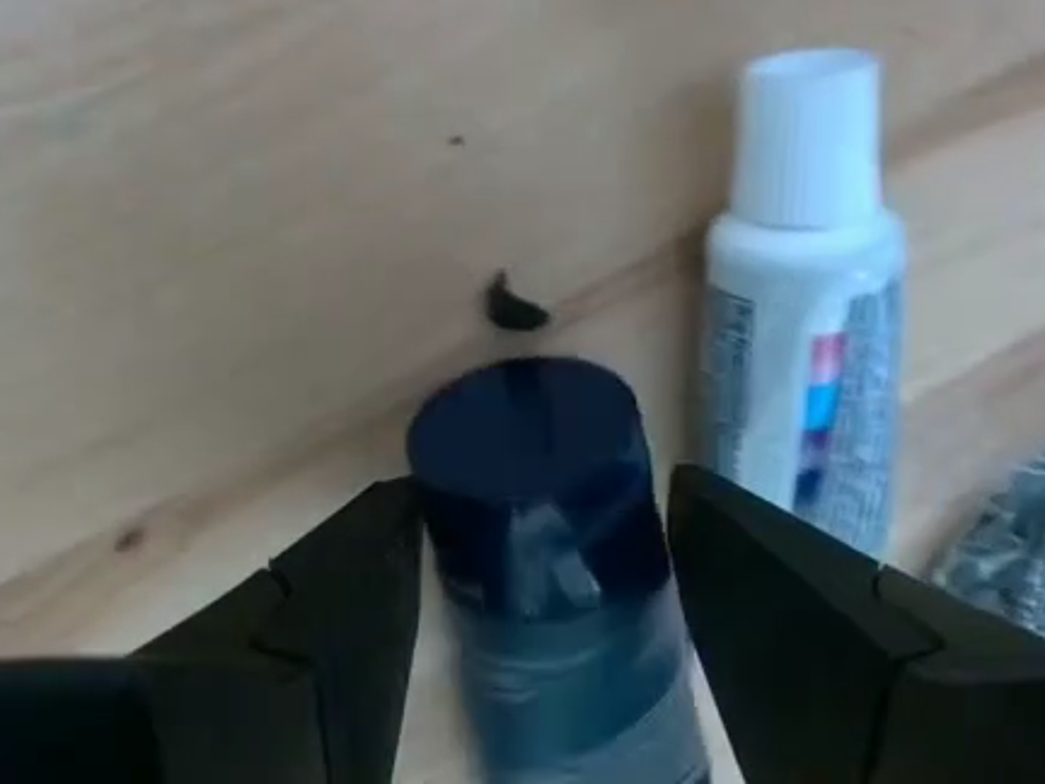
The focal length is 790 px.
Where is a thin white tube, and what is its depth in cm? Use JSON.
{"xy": [801, 327], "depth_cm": 9.9}
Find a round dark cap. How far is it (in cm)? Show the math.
Pixel: (530, 451)
Edges: (504, 361), (568, 616)
Span in pixels = √((568 - 504)² + (616 - 361)²) = 263 px
True span ≈ 3.4 cm
Depth = focal length · true span / span in pixels = 790 · 3.4 / 263 = 10.2 cm
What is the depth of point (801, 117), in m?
0.090
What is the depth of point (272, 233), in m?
0.096
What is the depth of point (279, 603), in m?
0.068
